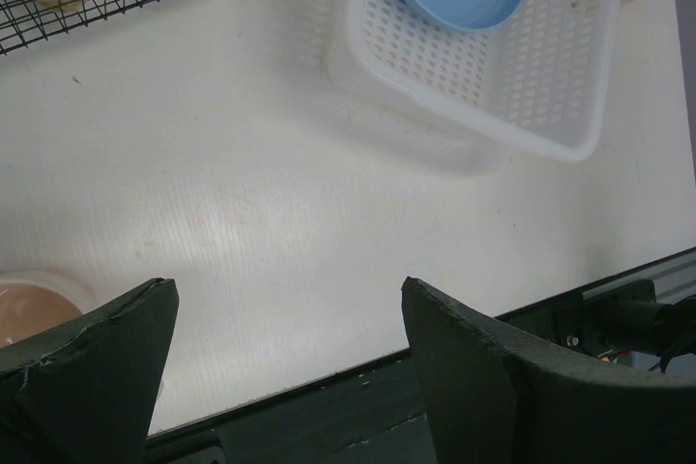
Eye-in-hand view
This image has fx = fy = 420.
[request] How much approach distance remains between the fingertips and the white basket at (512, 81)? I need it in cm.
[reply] 32.3 cm
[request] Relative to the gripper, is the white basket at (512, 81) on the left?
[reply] no
